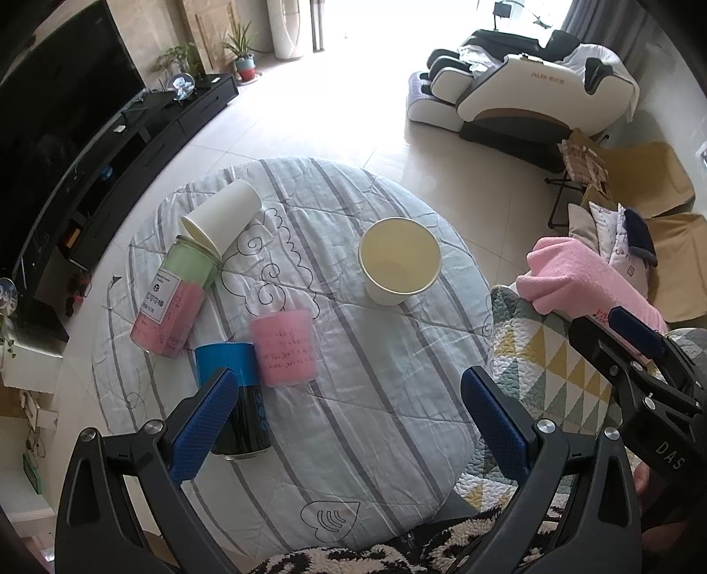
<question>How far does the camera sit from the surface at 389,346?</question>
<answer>That's 297 mm.</answer>
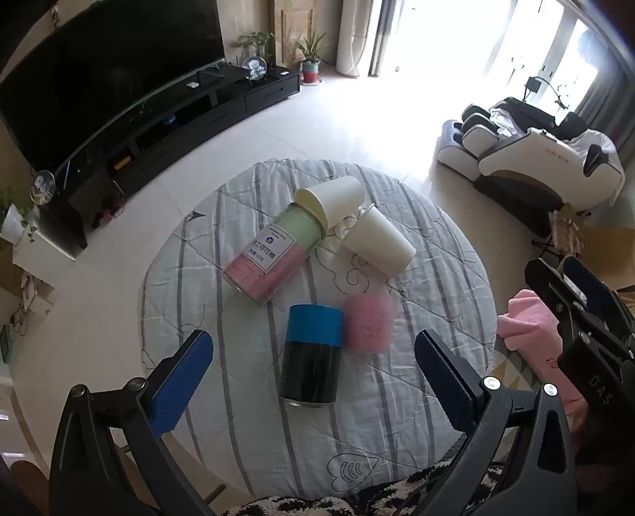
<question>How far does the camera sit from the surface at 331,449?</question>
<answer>That's 247 mm.</answer>
